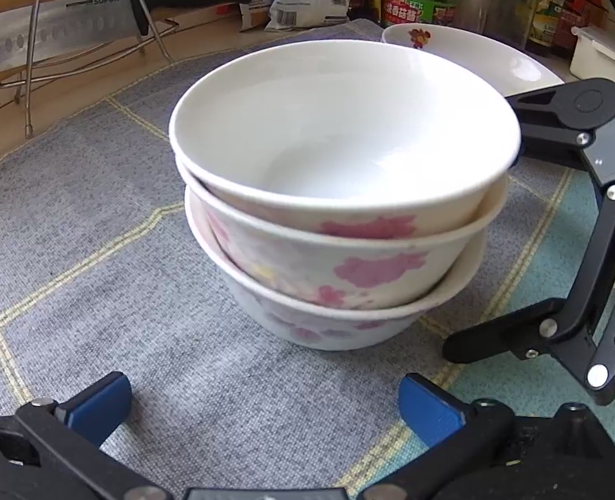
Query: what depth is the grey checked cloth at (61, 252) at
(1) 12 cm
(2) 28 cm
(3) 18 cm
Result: (3) 18 cm
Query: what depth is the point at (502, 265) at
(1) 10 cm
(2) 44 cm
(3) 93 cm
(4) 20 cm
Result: (4) 20 cm
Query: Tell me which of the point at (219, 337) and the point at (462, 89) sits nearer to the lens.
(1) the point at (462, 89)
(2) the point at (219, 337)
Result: (1) the point at (462, 89)
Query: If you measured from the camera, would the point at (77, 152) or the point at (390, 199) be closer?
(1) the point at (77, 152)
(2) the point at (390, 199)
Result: (2) the point at (390, 199)
